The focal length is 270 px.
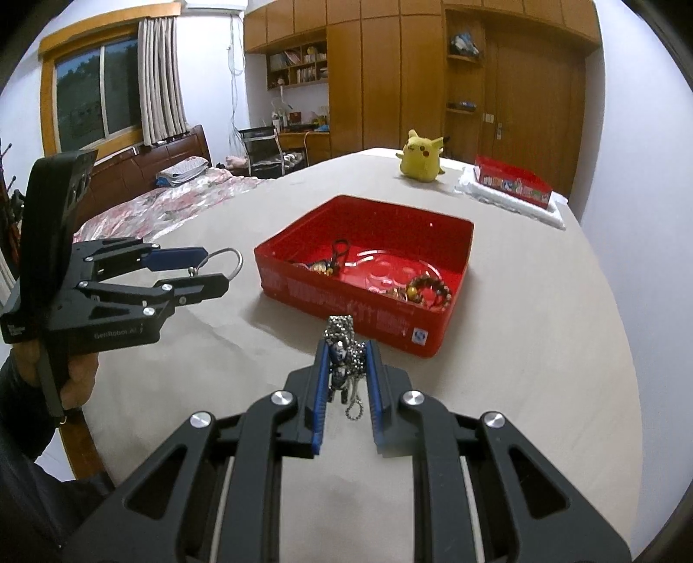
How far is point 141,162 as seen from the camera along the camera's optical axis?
1.725 metres

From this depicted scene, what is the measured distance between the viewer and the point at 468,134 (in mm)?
1918

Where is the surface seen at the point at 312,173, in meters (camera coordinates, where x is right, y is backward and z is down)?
(-0.119, -0.839, -0.375)

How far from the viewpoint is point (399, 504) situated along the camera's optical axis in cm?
15.1

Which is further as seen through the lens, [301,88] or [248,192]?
[301,88]

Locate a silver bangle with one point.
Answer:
[232,264]

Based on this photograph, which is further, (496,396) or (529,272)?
(529,272)

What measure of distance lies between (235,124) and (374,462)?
11.296ft

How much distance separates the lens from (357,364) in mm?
113

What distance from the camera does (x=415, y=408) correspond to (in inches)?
2.69

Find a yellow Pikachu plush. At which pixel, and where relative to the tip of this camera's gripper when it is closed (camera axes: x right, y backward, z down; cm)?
(421, 156), offset (21.8, -57.4, -41.4)

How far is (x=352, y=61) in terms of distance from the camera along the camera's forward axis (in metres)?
1.763

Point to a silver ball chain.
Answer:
(344, 342)

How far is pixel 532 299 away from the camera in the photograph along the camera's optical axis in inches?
13.19

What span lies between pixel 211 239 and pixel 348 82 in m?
2.264

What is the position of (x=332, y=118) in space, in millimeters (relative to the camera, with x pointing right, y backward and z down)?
(-144, -2221, -1600)

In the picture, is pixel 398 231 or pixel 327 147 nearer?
pixel 398 231

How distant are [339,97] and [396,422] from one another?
266.7 centimetres

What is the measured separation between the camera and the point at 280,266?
1.003 feet

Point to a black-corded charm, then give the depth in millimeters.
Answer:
(329, 264), 379 millimeters

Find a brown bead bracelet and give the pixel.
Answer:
[435, 285]

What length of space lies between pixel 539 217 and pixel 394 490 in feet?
2.444

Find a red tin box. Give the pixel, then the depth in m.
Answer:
[303, 286], 0.303 m
